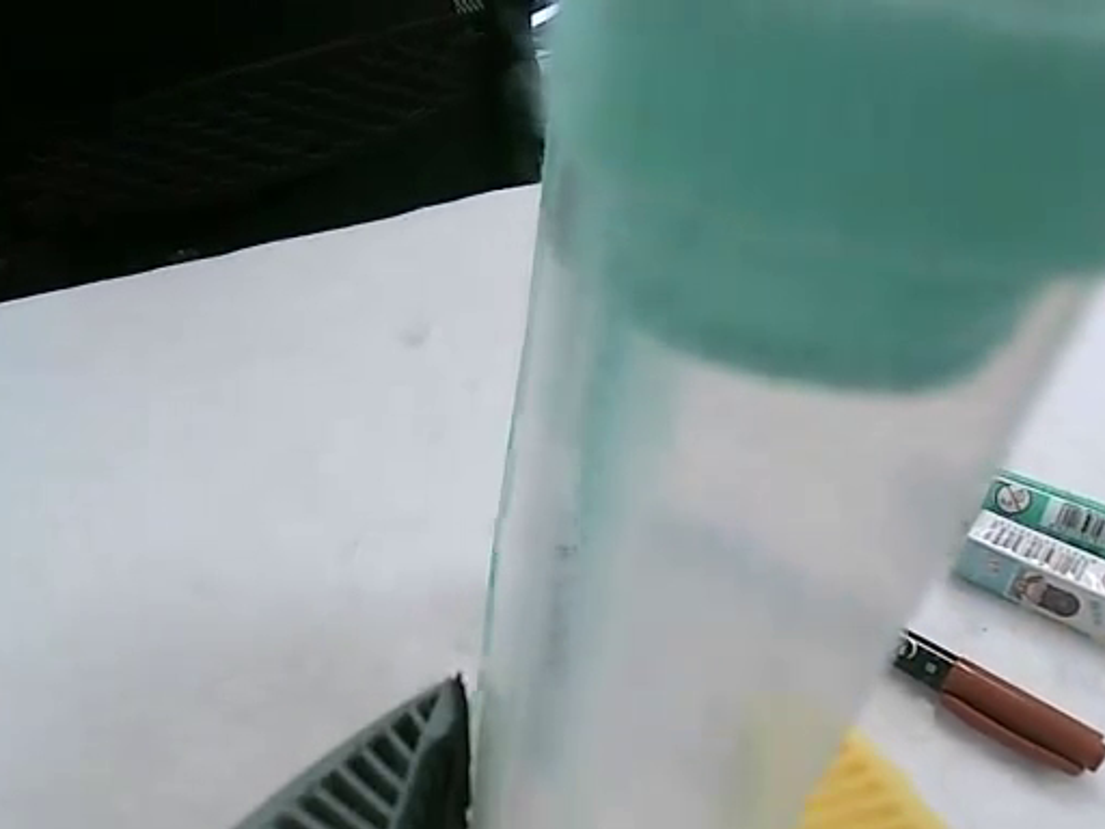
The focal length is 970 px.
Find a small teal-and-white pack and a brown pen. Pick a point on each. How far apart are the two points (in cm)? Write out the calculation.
Small teal-and-white pack: at (1067, 568), depth ~ 27.8 cm
Brown pen: at (1006, 707), depth ~ 25.1 cm
Difference across the image ~ 4.6 cm
Depth difference = 27.8 - 25.1 = 2.7 cm
Distance = sqrt(difference across the image**2 + depth difference**2) = sqrt(4.6**2 + 2.7**2) = 5.3 cm
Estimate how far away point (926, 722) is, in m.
0.26
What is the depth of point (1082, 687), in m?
0.26
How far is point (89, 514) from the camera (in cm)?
33.8
